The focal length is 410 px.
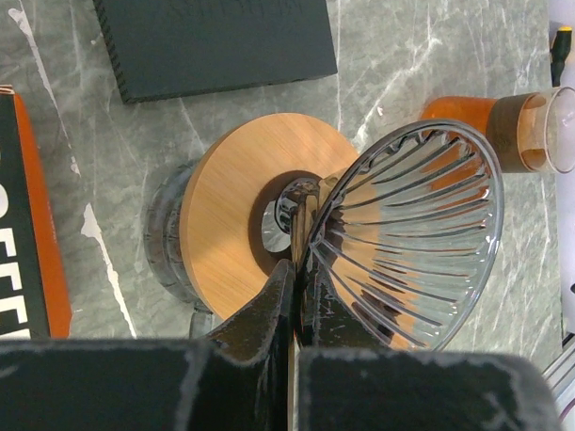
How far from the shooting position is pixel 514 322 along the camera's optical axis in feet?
1.79

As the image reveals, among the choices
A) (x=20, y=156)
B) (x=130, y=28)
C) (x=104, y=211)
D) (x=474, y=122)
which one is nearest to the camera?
(x=20, y=156)

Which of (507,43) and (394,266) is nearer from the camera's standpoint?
(394,266)

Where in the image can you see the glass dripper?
(414, 230)

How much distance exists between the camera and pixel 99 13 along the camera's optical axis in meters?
0.25

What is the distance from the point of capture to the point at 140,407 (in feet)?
0.10

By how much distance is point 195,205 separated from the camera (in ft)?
0.61

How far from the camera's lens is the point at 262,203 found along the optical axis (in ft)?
0.67

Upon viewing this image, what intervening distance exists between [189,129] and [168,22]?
0.07m

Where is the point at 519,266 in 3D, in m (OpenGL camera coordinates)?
(0.327, -0.072, -0.542)

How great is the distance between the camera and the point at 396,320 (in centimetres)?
17.7

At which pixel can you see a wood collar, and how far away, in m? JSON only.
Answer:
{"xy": [226, 209], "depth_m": 0.195}

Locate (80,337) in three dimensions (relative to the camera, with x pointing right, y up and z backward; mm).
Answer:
(-130, -77, -267)

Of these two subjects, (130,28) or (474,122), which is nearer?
(130,28)

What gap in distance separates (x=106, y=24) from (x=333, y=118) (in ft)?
0.60

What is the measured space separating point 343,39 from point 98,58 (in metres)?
0.20

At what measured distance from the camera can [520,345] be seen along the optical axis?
0.56 meters

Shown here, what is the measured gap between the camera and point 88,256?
0.871 feet

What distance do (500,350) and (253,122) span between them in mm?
511
